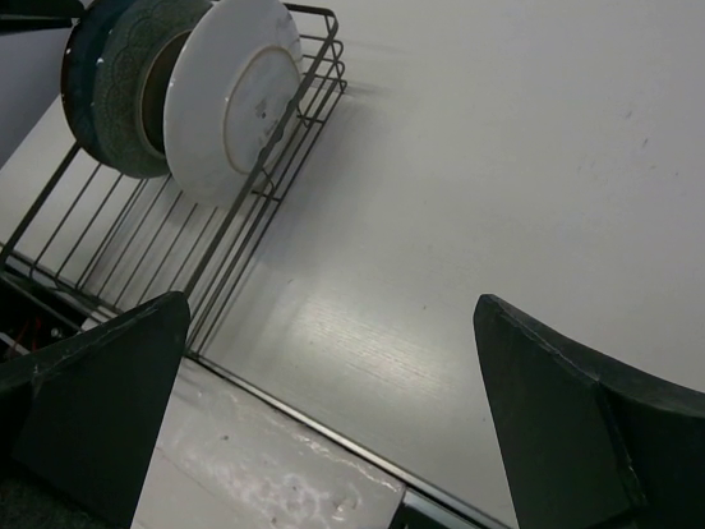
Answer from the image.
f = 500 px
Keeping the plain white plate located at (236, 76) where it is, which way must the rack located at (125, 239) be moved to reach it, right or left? Right.
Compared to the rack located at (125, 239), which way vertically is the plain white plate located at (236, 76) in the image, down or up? Up.
